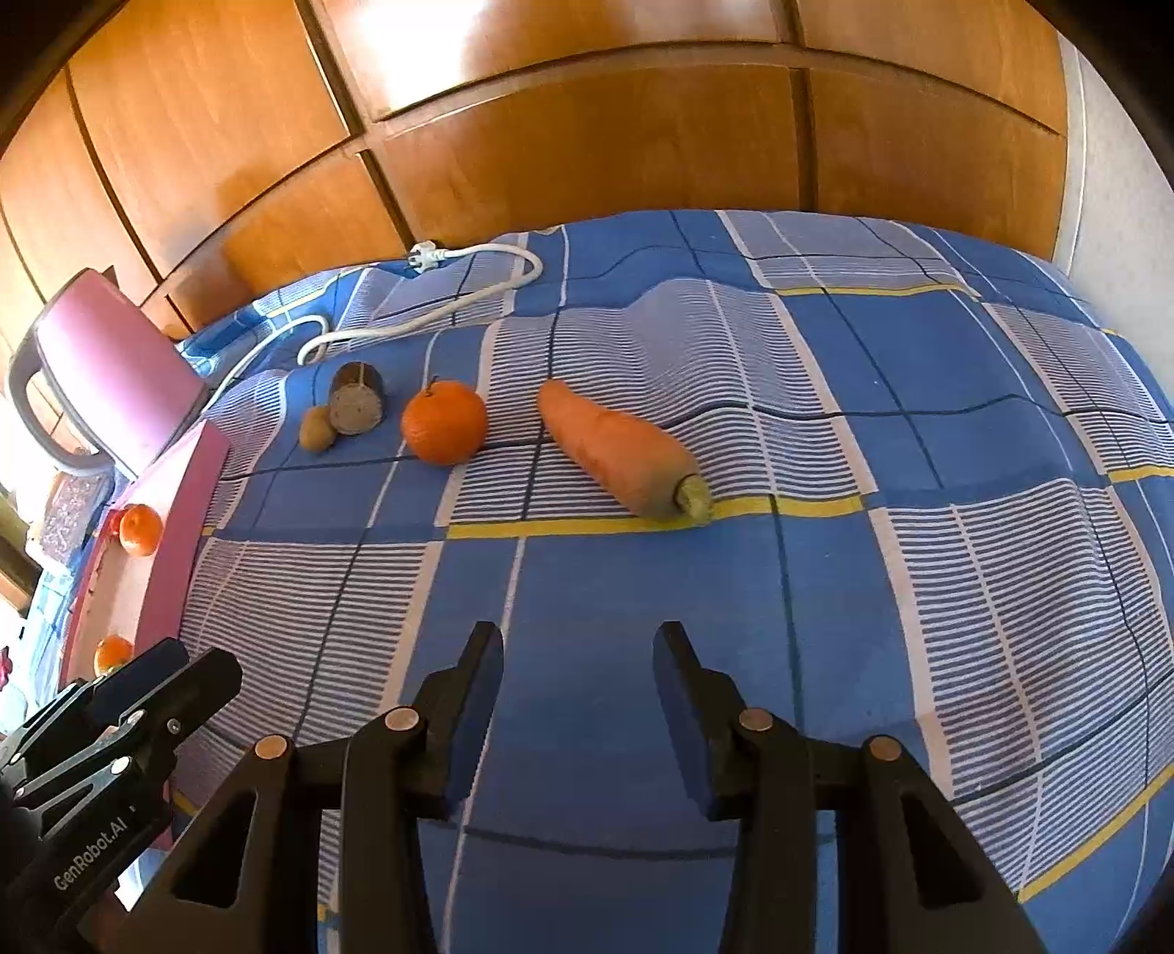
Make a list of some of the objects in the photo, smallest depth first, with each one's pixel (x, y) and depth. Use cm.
- orange carrot: [652, 475]; 14.3 cm
- white power cord: [424, 256]; 36.3 cm

